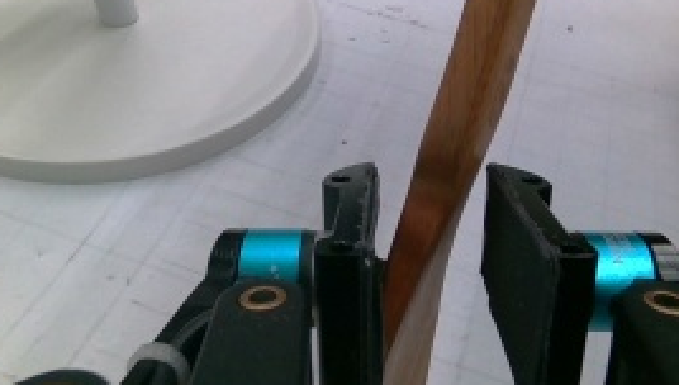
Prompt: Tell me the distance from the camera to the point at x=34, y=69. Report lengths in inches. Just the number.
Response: 10.5

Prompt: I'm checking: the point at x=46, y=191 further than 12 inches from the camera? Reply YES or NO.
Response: NO

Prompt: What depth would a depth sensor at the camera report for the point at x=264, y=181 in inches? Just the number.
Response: 9.6

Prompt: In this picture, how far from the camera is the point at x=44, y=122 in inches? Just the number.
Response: 9.7

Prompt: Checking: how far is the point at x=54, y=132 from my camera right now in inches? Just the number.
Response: 9.5

